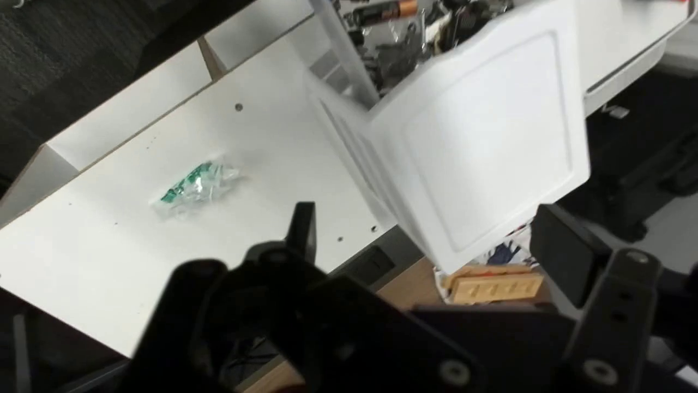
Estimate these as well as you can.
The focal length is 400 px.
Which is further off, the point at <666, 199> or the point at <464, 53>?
It's the point at <666, 199>.

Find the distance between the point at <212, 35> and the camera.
The camera is 63.5 cm from the point at <212, 35>.

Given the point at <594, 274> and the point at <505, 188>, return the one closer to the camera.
That's the point at <594, 274>.

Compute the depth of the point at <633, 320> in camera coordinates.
Roughly 8.3 cm from the viewpoint.

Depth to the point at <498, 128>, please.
Its depth is about 32.2 cm.

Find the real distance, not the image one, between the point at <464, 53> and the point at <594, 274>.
About 19.7 cm.

